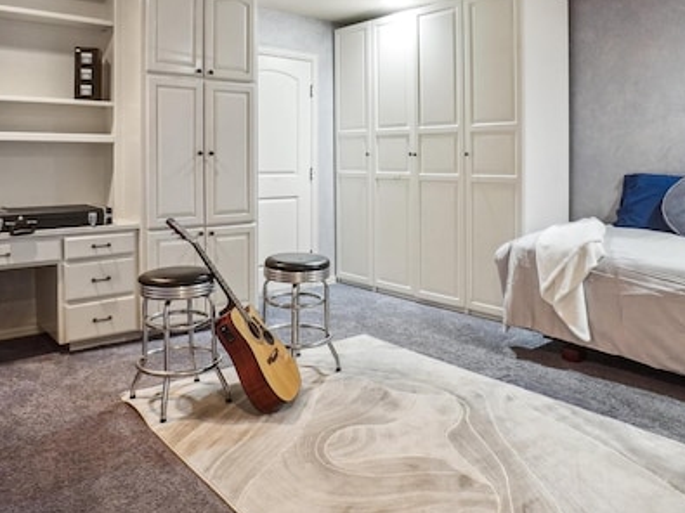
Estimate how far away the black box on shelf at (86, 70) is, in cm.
375.0
